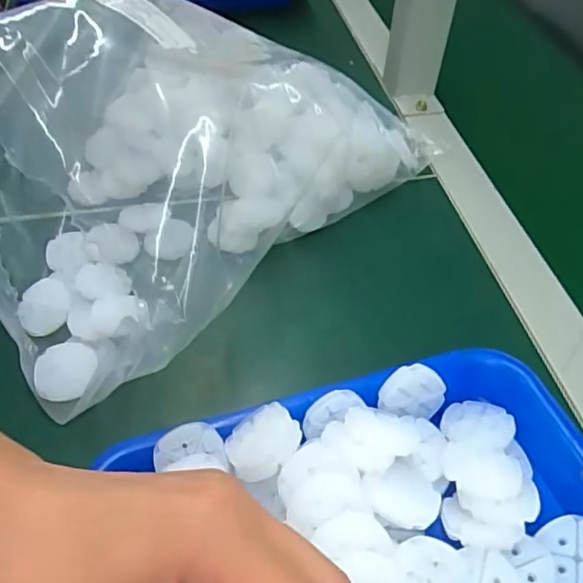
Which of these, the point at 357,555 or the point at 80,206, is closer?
the point at 357,555

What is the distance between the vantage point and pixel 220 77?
1.383ft

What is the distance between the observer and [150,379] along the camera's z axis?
0.981 feet

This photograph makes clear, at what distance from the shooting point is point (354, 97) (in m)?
0.47

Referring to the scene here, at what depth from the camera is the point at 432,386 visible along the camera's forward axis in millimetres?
309

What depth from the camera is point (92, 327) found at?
34.8 cm

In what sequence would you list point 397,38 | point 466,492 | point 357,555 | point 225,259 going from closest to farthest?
point 357,555 → point 466,492 → point 225,259 → point 397,38

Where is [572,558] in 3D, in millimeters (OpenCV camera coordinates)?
(126, 120, 269)

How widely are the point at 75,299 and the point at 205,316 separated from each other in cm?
8.9

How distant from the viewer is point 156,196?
0.44 metres

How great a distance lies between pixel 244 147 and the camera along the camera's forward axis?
1.438 feet

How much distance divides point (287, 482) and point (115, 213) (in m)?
0.27

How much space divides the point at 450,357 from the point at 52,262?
0.881 ft

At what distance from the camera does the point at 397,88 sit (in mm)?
547

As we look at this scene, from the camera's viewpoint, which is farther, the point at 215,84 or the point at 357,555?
the point at 215,84

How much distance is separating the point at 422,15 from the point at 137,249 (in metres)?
0.28

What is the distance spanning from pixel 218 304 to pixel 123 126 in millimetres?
192

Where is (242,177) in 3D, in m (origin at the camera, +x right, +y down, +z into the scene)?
(-0.038, -0.087, 0.441)

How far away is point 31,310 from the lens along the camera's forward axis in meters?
0.36

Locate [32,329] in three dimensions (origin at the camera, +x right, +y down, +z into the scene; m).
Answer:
(-0.162, 0.024, 0.353)

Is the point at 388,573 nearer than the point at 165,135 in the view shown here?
Yes

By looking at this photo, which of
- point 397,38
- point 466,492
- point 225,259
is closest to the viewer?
point 466,492

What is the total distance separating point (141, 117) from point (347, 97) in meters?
0.17
